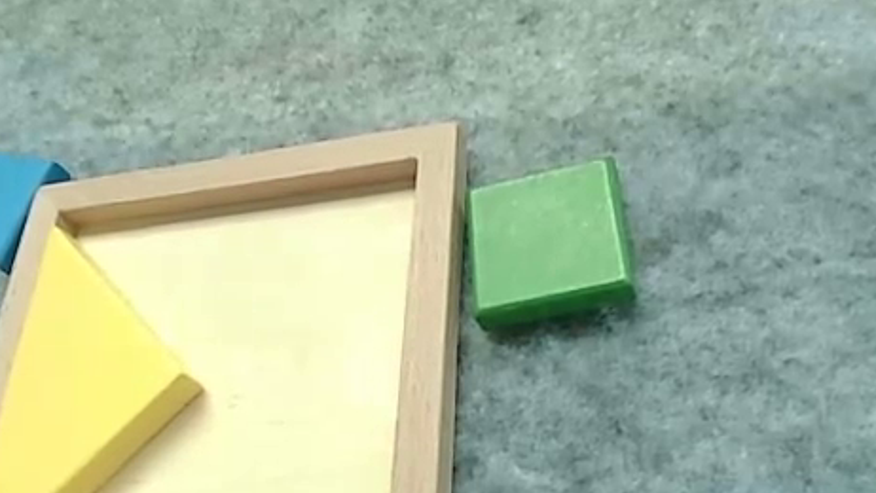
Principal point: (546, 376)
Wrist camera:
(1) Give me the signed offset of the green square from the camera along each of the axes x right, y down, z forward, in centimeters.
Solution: (0.0, -3.2, 18.7)
